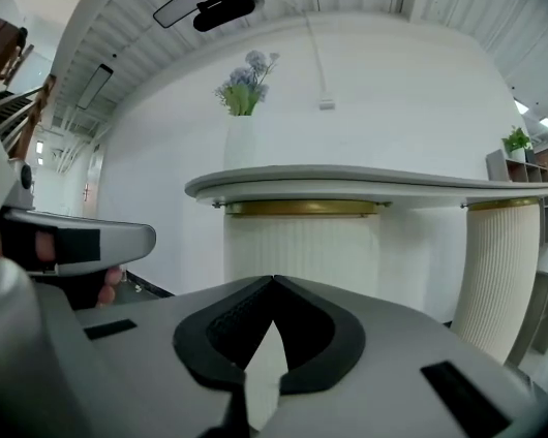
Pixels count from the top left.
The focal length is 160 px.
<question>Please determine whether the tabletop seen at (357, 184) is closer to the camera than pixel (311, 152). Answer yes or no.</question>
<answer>yes</answer>
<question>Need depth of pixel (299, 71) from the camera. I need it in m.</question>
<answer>approximately 0.751 metres</answer>
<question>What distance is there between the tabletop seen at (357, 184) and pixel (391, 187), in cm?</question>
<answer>approximately 5.2 centimetres</answer>
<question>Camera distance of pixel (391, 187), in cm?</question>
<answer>approximately 17.0 centimetres</answer>
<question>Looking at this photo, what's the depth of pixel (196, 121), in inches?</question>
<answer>approximately 38.0 inches</answer>
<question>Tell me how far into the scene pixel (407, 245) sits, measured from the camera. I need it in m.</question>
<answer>approximately 0.609 metres</answer>
